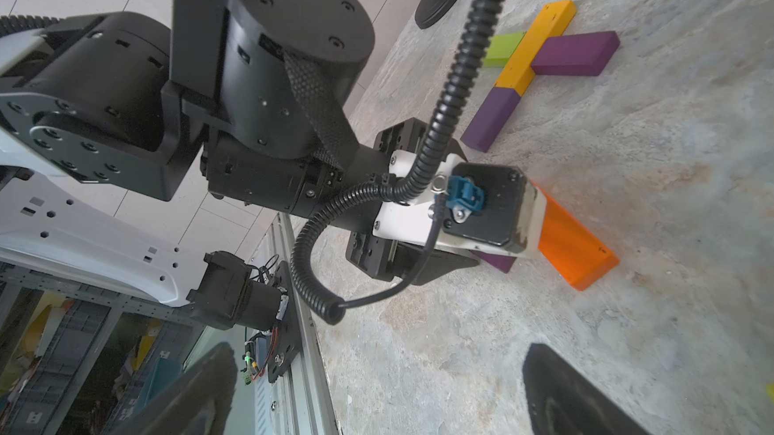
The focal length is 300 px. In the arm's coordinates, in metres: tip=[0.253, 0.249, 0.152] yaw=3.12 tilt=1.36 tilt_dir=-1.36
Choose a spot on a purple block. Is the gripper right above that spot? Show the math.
Purple block: at (570, 54)
Where the gripper would land: (571, 420)
Gap right in the image ≈ 0.109 m
Gap up in the image ≈ 0.224 m
Image right, in the arm's axes = (cos(yaw), sin(yaw)) = (cos(3.12), sin(3.12)) = (-1.000, 0.022)
Image up, in the arm's axes = (-sin(yaw), cos(yaw)) = (-0.022, -1.000)
Move = gap right * image right + gap up * image up = 0.109 * (-1.000, 0.022) + 0.224 * (-0.022, -1.000) = (-0.114, -0.222) m
Goal = tip + move = (0.253, 0.249) + (-0.114, -0.222) = (0.139, 0.027) m
Length of the move = sqrt((-0.114)^2 + (-0.222)^2) = 0.250 m
Lined up (within 0.02 m)? 0.250 >= 0.02, so no
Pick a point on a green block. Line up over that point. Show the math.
Green block: at (502, 46)
Where the gripper would land: (571, 420)
Gap right in the image ≈ 0.072 m, ignoring height (the point only appears left of the landing spot because of the viewpoint)
Gap up in the image ≈ 0.308 m
Image right, in the arm's axes = (cos(yaw), sin(yaw)) = (cos(3.12), sin(3.12)) = (-1.000, 0.022)
Image up, in the arm's axes = (-sin(yaw), cos(yaw)) = (-0.022, -1.000)
Move = gap right * image right + gap up * image up = 0.072 * (-1.000, 0.022) + 0.308 * (-0.022, -1.000) = (-0.079, -0.306) m
Goal = tip + move = (0.253, 0.249) + (-0.079, -0.306) = (0.174, -0.057) m
Length of the move = sqrt((-0.079)^2 + (-0.306)^2) = 0.316 m
Lined up before moving (within 0.02 m)? 0.316 >= 0.02, so no
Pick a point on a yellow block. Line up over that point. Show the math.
Yellow block: at (552, 21)
Where the gripper would land: (571, 420)
Gap right in the image ≈ 0.117 m, ignoring height (the point only appears left of the landing spot because of the viewpoint)
Gap up in the image ≈ 0.280 m
Image right, in the arm's axes = (cos(yaw), sin(yaw)) = (cos(3.12), sin(3.12)) = (-1.000, 0.022)
Image up, in the arm's axes = (-sin(yaw), cos(yaw)) = (-0.022, -1.000)
Move = gap right * image right + gap up * image up = 0.117 * (-1.000, 0.022) + 0.280 * (-0.022, -1.000) = (-0.123, -0.277) m
Goal = tip + move = (0.253, 0.249) + (-0.123, -0.277) = (0.130, -0.028) m
Length of the move = sqrt((-0.123)^2 + (-0.277)^2) = 0.303 m
Lined up before moving (within 0.02 m)? 0.303 >= 0.02, so no
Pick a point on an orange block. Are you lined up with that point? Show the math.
Orange block: at (582, 257)
Where the gripper would land: (571, 420)
Gap right in the image ≈ 0.045 m
Gap up in the image ≈ 0.069 m
Image right, in the arm's axes = (cos(yaw), sin(yaw)) = (cos(3.12), sin(3.12)) = (-1.000, 0.022)
Image up, in the arm's axes = (-sin(yaw), cos(yaw)) = (-0.022, -1.000)
Move = gap right * image right + gap up * image up = 0.045 * (-1.000, 0.022) + 0.069 * (-0.022, -1.000) = (-0.047, -0.068) m
Goal = tip + move = (0.253, 0.249) + (-0.047, -0.068) = (0.206, 0.181) m
Length of the move = sqrt((-0.047)^2 + (-0.068)^2) = 0.083 m
Lined up (within 0.02 m)? 0.083 >= 0.02, so no
